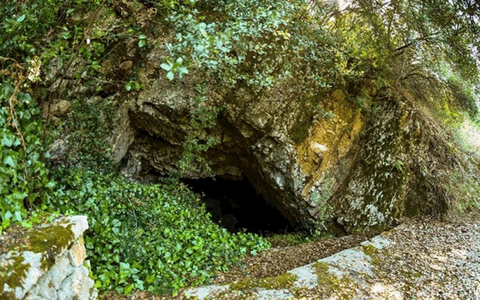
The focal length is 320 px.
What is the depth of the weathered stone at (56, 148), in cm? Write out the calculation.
Edge pixels: (57, 139), (57, 159)
Physical size ≈ 31.3 cm
Size in the image = 159 − 139 = 20 px
Distance = focal length × physical size ÷ size in the image = 320 × 31.3 ÷ 20 = 500.8 cm
